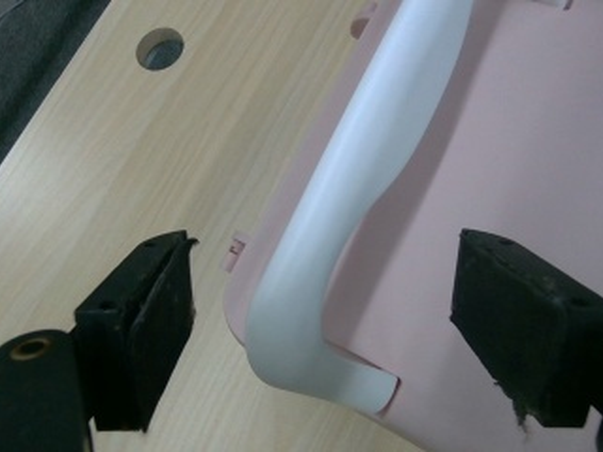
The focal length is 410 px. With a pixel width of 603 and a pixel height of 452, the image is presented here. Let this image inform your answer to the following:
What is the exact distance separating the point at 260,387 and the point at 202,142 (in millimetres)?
212

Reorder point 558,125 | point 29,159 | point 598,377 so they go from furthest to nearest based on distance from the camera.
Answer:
1. point 29,159
2. point 558,125
3. point 598,377

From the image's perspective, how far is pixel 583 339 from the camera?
0.068 metres

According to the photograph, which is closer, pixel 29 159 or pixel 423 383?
pixel 423 383

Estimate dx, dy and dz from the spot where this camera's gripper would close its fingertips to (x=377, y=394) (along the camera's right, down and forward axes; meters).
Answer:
(0.020, 0.054, 0.033)

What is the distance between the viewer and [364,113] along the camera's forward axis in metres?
0.114

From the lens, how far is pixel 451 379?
0.152 meters

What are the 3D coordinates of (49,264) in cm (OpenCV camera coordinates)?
(-21.9, 3.4, 34.6)

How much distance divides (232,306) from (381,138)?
4.10 inches

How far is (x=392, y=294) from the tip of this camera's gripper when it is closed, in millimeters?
60

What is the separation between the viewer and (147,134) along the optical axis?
0.369 m

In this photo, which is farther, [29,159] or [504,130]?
[29,159]

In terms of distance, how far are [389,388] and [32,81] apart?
4.602 ft

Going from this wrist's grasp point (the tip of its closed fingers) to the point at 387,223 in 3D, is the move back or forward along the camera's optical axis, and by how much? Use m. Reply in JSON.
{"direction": "forward", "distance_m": 0.056}

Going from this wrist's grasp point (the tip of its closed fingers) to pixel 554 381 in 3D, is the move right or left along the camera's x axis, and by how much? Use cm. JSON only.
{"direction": "right", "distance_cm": 3.6}

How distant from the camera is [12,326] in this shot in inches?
13.17

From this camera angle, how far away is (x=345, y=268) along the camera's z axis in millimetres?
165

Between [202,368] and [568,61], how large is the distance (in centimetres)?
29.5

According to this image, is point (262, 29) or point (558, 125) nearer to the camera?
point (558, 125)

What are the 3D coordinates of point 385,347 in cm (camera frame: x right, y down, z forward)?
(3.2, 4.6, 15.6)

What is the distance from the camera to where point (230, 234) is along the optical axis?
336mm

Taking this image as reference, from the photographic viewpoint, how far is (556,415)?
0.236ft

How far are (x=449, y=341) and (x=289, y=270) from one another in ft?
0.271

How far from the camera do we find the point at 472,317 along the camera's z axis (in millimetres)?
93

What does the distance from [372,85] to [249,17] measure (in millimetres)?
337

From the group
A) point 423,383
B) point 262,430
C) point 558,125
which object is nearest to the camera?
point 423,383

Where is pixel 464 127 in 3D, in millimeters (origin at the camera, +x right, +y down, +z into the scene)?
(70, -43, 178)
